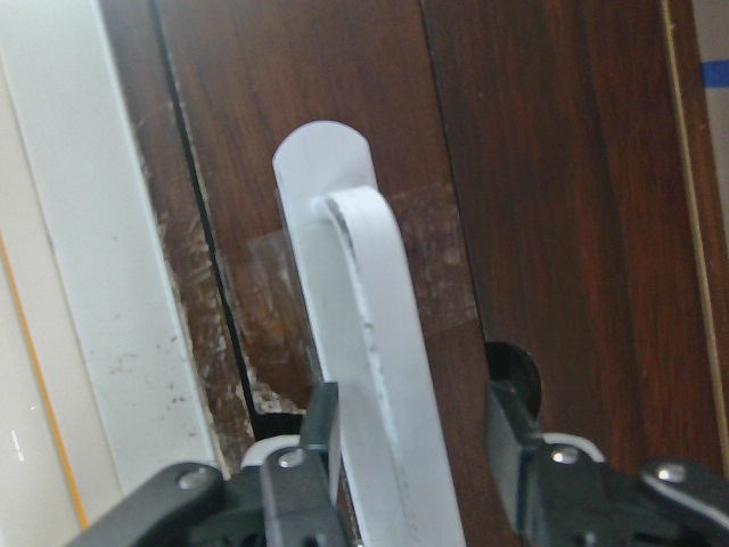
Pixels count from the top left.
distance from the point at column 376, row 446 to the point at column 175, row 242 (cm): 8.4
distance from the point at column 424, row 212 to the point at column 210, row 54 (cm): 8.0
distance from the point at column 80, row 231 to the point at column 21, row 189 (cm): 1.8
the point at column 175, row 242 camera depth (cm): 15.2
